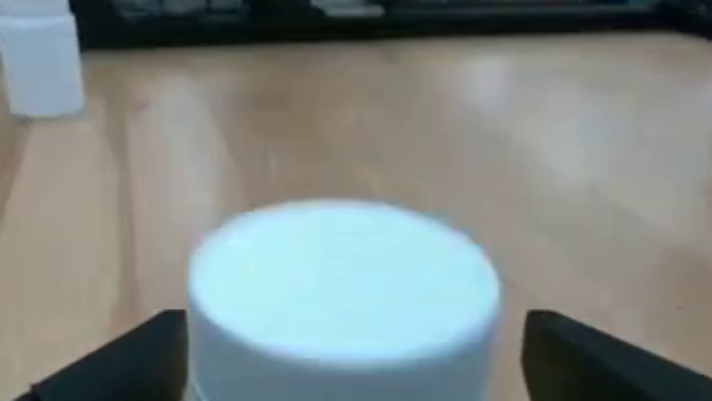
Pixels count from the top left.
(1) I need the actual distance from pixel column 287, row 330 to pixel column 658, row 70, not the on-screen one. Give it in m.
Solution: 0.486m
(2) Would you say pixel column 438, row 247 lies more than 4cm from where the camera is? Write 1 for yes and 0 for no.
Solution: 1
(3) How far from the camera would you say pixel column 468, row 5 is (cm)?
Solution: 60.1cm
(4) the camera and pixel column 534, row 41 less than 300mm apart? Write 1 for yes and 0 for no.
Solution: 0
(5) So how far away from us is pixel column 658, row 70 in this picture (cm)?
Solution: 48.6cm
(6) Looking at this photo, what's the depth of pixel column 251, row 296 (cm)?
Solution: 6.9cm
